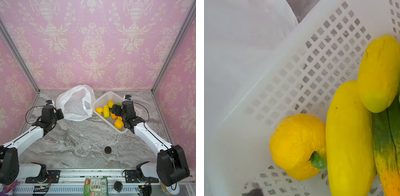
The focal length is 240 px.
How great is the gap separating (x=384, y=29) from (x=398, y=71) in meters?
0.086

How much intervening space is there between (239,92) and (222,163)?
6.7cm

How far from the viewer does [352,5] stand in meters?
0.285

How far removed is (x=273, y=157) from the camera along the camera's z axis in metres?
0.296

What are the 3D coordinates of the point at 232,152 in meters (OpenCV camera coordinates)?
(-0.066, 0.050, 0.298)

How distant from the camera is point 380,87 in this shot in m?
0.233

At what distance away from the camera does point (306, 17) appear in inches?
11.28

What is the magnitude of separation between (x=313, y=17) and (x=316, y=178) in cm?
18.2

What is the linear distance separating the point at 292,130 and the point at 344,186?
7.9 centimetres

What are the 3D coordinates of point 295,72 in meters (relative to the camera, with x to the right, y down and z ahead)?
(-0.005, -0.029, 0.305)

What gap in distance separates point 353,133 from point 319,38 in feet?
0.372

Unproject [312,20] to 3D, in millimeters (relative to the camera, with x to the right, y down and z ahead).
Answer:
(12, -84, 284)

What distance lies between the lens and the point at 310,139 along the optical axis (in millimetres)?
280

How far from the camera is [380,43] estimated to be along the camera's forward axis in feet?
0.877

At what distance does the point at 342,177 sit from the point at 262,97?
12.3 cm

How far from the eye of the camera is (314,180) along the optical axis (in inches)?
12.77

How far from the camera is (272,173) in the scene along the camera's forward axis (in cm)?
30.9

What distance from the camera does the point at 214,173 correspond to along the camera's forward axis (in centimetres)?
27.4
